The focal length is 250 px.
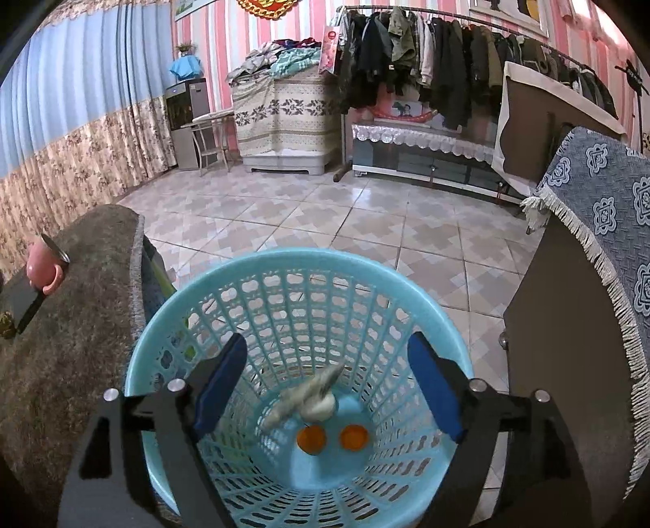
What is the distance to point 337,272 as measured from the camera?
0.787ft

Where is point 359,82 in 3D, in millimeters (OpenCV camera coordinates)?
(212, -1176, 1281)

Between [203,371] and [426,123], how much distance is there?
2.076 m

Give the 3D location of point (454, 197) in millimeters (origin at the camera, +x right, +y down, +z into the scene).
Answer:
(888, -476, 1532)

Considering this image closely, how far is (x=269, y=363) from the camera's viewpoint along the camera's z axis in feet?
1.008

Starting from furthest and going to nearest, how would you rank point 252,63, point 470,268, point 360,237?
1. point 252,63
2. point 360,237
3. point 470,268

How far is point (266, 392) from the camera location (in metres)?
0.329

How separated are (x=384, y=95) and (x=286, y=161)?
37.38 inches

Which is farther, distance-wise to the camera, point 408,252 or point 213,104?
point 213,104

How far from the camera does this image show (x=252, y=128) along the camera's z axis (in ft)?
5.529

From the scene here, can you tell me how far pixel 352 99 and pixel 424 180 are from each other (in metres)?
0.750

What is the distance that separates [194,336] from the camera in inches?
8.10

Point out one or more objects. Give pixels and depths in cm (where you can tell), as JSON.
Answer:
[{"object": "blue patterned cloth", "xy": [601, 227]}, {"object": "light blue plastic basket", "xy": [427, 308], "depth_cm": 18.5}]

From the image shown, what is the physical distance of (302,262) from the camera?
242 millimetres

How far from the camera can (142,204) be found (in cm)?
170.9

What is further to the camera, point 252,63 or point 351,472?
point 252,63

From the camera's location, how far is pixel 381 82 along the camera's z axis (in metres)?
1.483

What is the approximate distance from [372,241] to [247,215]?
0.730 meters
